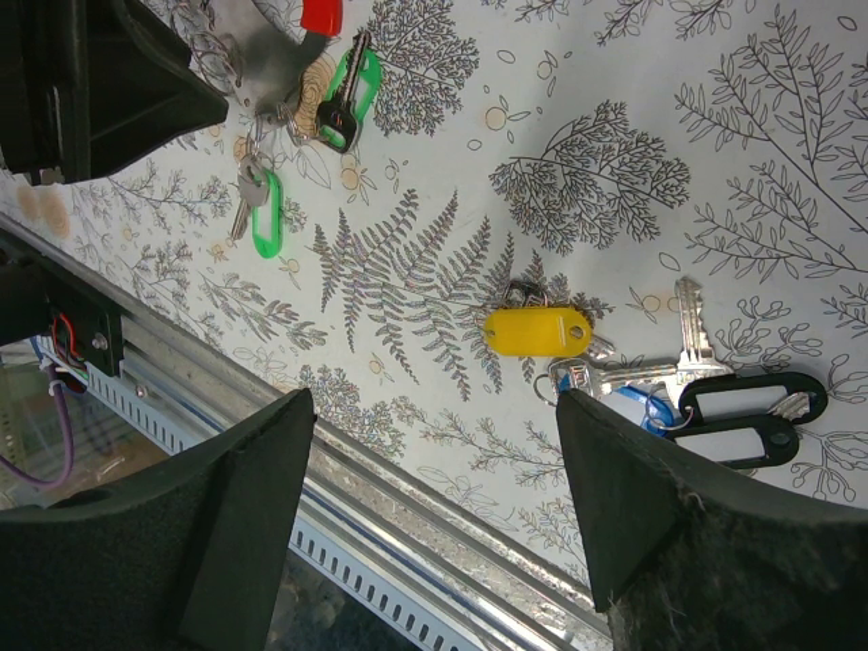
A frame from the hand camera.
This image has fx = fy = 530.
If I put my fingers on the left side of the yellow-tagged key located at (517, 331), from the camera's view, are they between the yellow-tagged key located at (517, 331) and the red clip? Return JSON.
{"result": "yes"}
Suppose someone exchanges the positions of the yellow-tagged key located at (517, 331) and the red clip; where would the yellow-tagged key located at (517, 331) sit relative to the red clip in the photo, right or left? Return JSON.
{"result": "left"}
